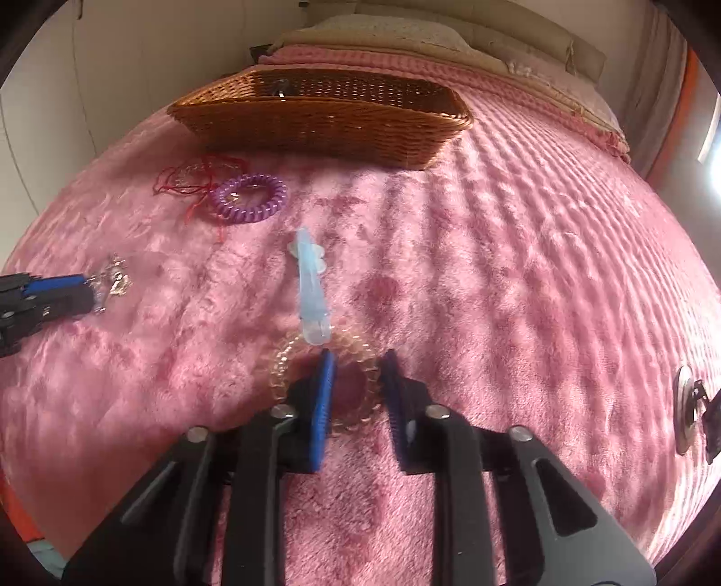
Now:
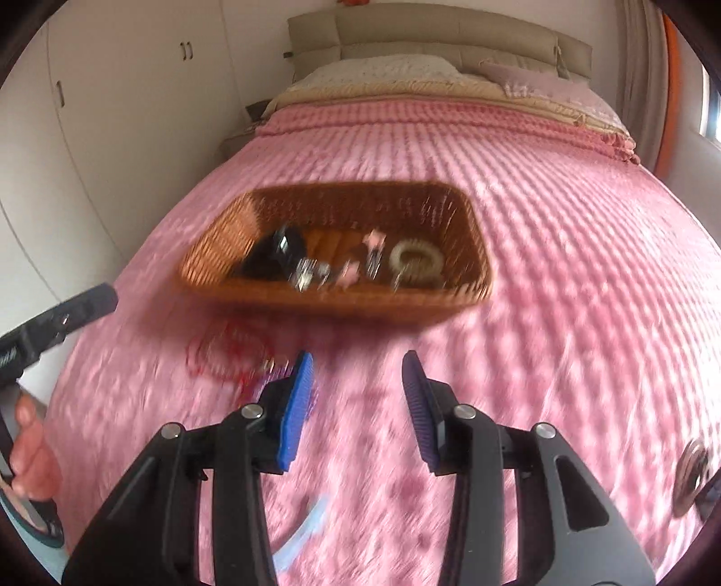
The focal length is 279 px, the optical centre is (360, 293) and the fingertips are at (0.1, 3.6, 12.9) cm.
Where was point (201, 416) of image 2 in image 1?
[154, 221]
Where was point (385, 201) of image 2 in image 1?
[378, 89]
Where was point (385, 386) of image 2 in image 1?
[359, 195]
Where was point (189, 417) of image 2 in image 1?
[141, 226]
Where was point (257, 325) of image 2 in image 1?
[233, 157]
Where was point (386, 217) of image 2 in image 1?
[377, 100]
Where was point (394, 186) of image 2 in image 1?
[388, 77]
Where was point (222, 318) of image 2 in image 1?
[199, 156]
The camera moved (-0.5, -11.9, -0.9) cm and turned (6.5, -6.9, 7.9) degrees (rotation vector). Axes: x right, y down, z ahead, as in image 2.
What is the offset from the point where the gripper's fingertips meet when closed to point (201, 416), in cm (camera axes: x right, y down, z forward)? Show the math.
Same point in image 1: (154, 221)
Lens distortion: too large to triangulate
Depth by eye ≈ 19.5 cm
Right of the camera ≈ -13.7 cm
Down from the camera ≈ 10.6 cm
From the fingertips = (right, down, depth) − fingertips = (-13.7, 10.6, 19.5) − (0.1, 3.6, 12.9) = (-13.8, 7.0, 6.6) cm
Between the fingers? no
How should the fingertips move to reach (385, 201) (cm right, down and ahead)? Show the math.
Same point in image 1: (378, 89)
Lens distortion: too large to triangulate
Depth by eye ≈ 31.6 cm
Right of the camera ≈ 3.1 cm
Down from the camera ≈ -10.9 cm
From the fingertips = (right, down, depth) − fingertips = (3.1, -10.9, 31.6) − (0.1, 3.6, 12.9) = (3.0, -14.5, 18.7) cm
Between the fingers? no
